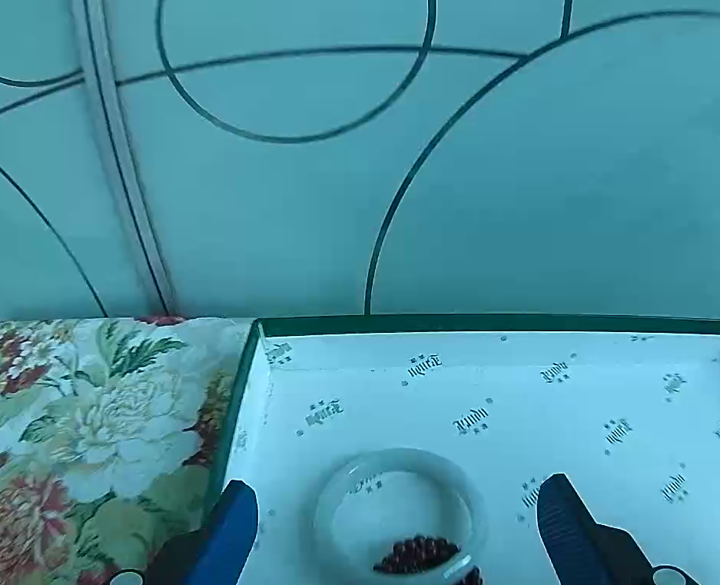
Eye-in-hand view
Estimate the real-world distance between the box seen at (x=547, y=325) and point (x=314, y=139). Use mm. Roughly is fine. 163
Estimate the distance from the camera to point (x=240, y=76). Use mm. Roughly is fine. 238
Find the distance between point (x=458, y=93) and the camera. Use mm. Roughly is fine. 235
Would you say point (x=572, y=50) is behind point (x=314, y=139), depth-wise, from the camera's view? Return a boolean. false
How far is the box seen at (x=547, y=325) from me, looking through this camera? Use mm. Roughly is fine. 229
